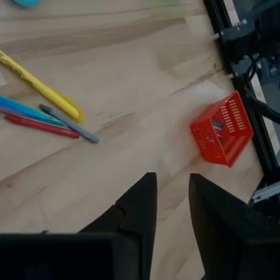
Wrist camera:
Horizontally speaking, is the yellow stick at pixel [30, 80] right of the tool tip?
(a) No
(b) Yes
(a)

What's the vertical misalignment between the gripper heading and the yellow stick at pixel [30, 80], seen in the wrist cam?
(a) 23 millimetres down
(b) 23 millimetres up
(b)

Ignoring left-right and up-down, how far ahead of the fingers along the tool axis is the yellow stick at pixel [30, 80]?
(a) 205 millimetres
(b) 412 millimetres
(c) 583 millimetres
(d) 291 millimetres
(a)

